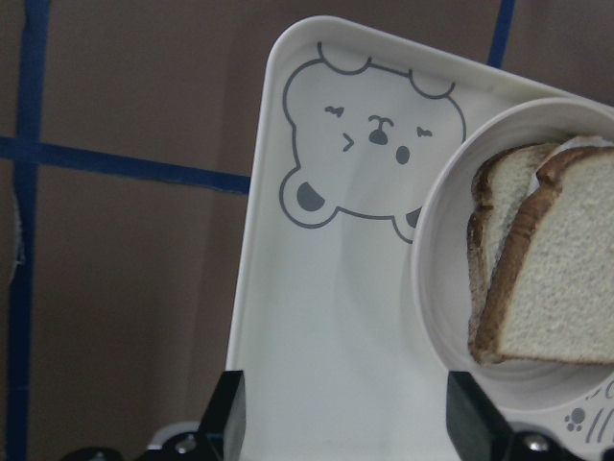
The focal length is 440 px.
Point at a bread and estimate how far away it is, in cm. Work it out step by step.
Position in the image: (549, 309)
Edges: (542, 167), (542, 359)
Span in pixels = 359 - 167 = 192 px
Real span ≈ 12.1 cm
Distance from the camera = focal length · real span / span in pixels = 440 · 12.1 / 192 = 27.7 cm
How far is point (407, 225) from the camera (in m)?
0.28
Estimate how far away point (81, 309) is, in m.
0.23
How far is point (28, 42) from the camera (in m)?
0.20
